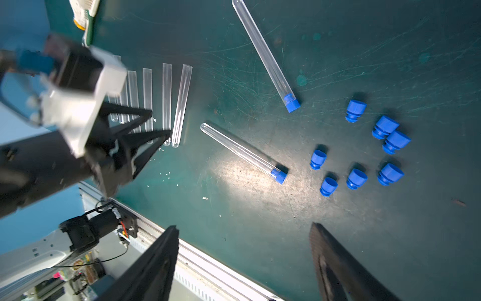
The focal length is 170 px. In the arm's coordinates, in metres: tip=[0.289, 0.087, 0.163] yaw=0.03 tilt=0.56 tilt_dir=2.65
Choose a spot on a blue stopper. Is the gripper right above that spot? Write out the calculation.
Blue stopper: at (386, 124)
Going straight down, the gripper lands at: (296, 160)
Error right in the picture ≈ 0.086 m
Error up in the picture ≈ 0.050 m
Picture right, in the arm's axes = (cos(yaw), sin(yaw)) = (cos(0.03), sin(0.03)) = (1.000, 0.030)
Picture up, in the arm's axes = (-sin(yaw), cos(yaw)) = (-0.030, 1.000)
Move = error right * picture right + error up * picture up = 0.086 * (1.000, 0.030) + 0.050 * (-0.030, 1.000) = (0.084, 0.053) m
New position = tip + move = (0.289, 0.087) + (0.084, 0.053) = (0.373, 0.140) m
Length of the move = sqrt(0.084^2 + 0.053^2) = 0.099 m
Lined up (within 0.02 m)? 0.099 >= 0.02, so no
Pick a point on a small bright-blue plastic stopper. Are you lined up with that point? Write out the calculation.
Small bright-blue plastic stopper: at (318, 158)
Going straight down, the gripper lands at: (296, 160)
Error right in the picture ≈ 0.026 m
Error up in the picture ≈ 0.010 m
Picture right, in the arm's axes = (cos(yaw), sin(yaw)) = (cos(0.03), sin(0.03)) = (1.000, 0.030)
Picture up, in the arm's axes = (-sin(yaw), cos(yaw)) = (-0.030, 1.000)
Move = error right * picture right + error up * picture up = 0.026 * (1.000, 0.030) + 0.010 * (-0.030, 1.000) = (0.026, 0.011) m
New position = tip + move = (0.289, 0.087) + (0.026, 0.011) = (0.315, 0.098) m
Length of the move = sqrt(0.026^2 + 0.011^2) = 0.028 m
Lined up (within 0.02 m)? 0.028 >= 0.02, so no
